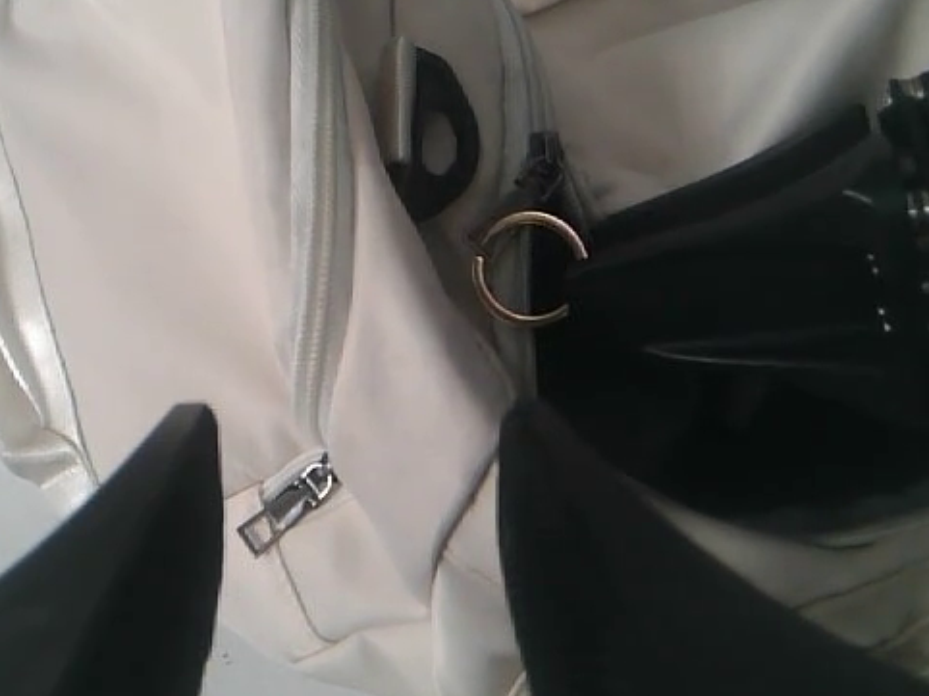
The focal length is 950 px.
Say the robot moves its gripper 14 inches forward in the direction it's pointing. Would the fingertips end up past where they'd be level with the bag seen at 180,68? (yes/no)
yes
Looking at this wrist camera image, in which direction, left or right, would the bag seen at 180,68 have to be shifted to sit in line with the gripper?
right
